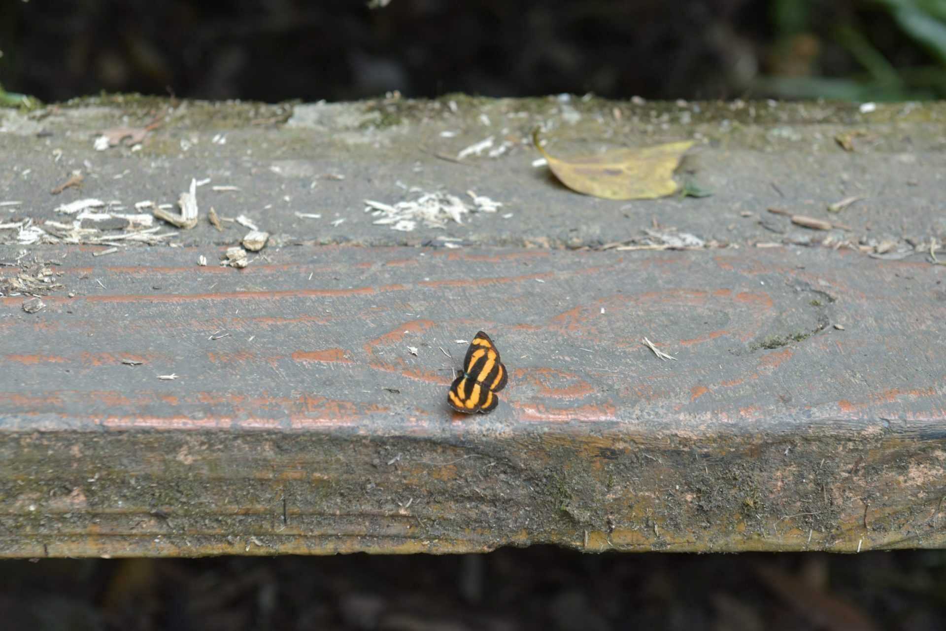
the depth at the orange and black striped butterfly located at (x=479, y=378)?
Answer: It's 53.4 centimeters away.
